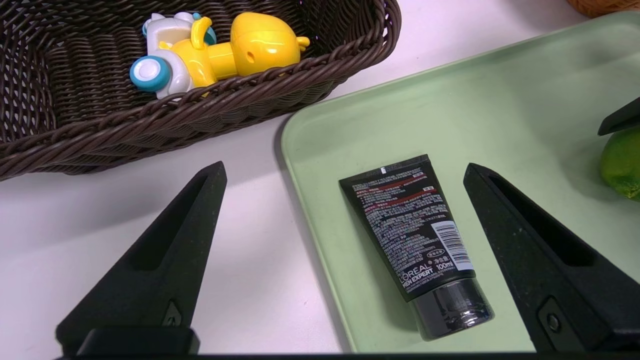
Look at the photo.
Q1. Could you check which is nearer to the camera, the black tube located at (414, 240) or point (153, 251)?
A1. point (153, 251)

Q2. camera to the yellow duck toy located at (219, 49) distance pls
A2. roughly 24.0 cm

Q3. What's the z-distance of point (548, 88) from the camera?
A3. roughly 29.5 cm

Q4. Is point (249, 284) or is point (437, 98) the farther one from the camera?
A4. point (437, 98)

Q5. Need to know if point (391, 82) is further from the camera than point (88, 156).
A5. yes

